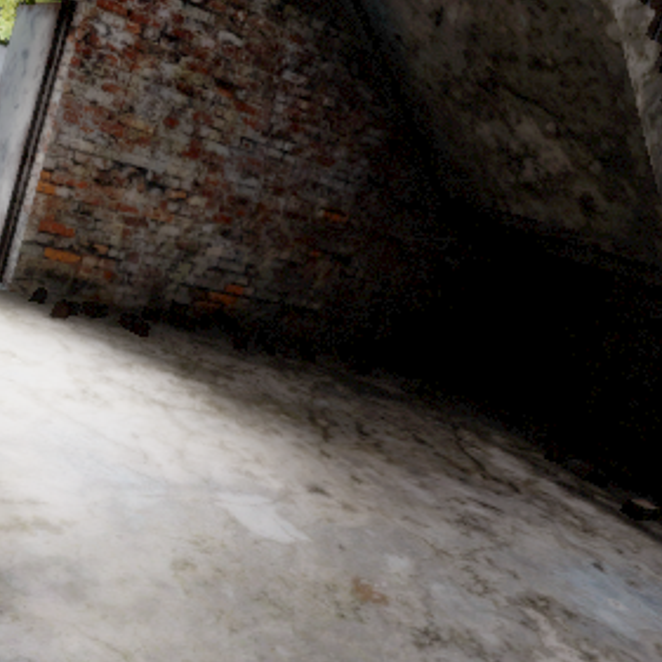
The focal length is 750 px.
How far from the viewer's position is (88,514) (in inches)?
109

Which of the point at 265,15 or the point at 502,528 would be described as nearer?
the point at 502,528

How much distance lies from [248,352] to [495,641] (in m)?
3.46

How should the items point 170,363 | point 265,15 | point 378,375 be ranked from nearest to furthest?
point 170,363 → point 265,15 → point 378,375

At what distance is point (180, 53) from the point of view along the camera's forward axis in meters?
5.57

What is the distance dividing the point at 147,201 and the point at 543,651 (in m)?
4.13

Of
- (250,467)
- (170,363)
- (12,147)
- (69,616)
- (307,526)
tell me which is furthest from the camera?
(12,147)

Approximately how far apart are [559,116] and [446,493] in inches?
116

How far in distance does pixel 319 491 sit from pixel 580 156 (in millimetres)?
3514

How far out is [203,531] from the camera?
3.01 metres

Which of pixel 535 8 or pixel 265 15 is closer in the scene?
pixel 535 8

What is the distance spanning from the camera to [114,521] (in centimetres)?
280

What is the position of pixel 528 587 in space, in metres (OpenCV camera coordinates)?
(0.84, 1.14, 3.74)

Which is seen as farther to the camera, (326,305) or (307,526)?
(326,305)

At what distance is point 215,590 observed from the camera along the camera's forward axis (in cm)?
265

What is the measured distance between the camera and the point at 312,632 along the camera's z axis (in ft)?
8.70

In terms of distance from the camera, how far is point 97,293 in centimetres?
583

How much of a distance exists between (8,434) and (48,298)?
266 centimetres

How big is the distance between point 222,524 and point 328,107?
4469mm

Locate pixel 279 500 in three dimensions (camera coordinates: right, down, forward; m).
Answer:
(-0.27, 0.78, 3.58)

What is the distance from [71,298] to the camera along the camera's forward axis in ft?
18.7

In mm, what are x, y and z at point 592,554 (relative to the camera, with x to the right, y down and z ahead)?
(1326, 1176, 4498)

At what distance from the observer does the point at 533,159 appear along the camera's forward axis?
639cm
